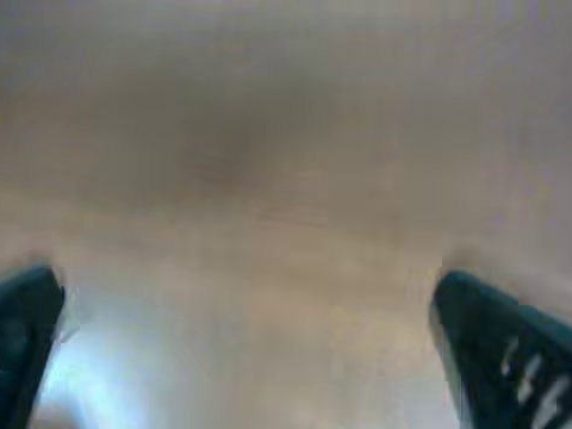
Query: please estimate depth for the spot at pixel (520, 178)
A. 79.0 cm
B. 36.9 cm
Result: B
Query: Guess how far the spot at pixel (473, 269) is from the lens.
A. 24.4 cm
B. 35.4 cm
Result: B
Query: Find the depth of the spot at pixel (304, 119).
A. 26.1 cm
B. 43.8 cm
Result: B
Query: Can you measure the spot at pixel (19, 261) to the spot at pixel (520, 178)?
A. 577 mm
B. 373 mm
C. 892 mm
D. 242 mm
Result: A
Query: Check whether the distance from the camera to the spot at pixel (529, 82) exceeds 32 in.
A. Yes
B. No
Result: B
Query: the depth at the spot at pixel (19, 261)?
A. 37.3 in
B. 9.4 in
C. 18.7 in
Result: C
